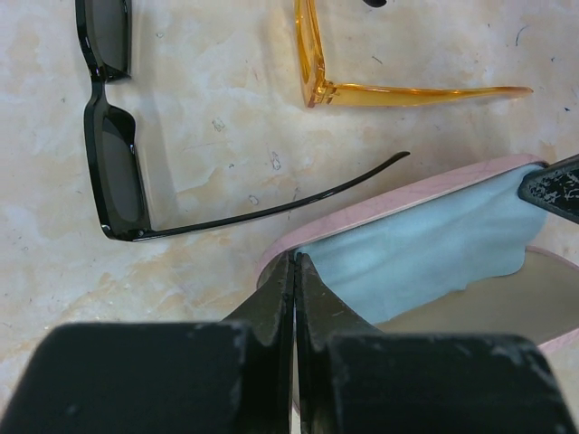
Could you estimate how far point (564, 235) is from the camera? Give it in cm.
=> 22.0 centimetres.
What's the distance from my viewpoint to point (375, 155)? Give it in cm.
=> 20.9 centimetres.
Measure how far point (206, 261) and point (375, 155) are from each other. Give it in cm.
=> 11.4 centimetres.
